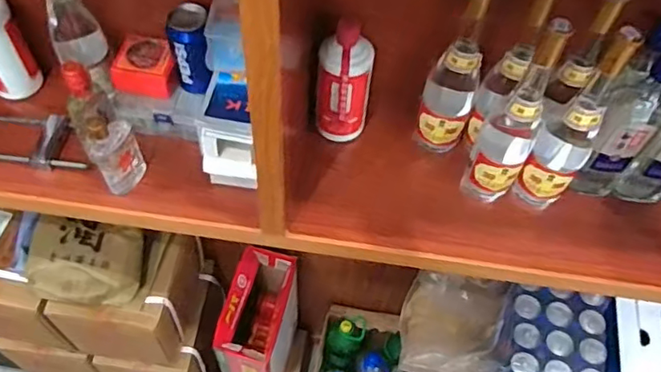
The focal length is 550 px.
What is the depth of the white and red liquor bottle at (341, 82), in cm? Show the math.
Edges: (352, 20), (334, 142)
Real size ≈ 17.7 cm
Size in the image = √((352 - 334)² + (142 - 20)²) = 123 px
Depth = focal length · real size / size in the image = 550 · 17.7 / 123 = 79.1 cm
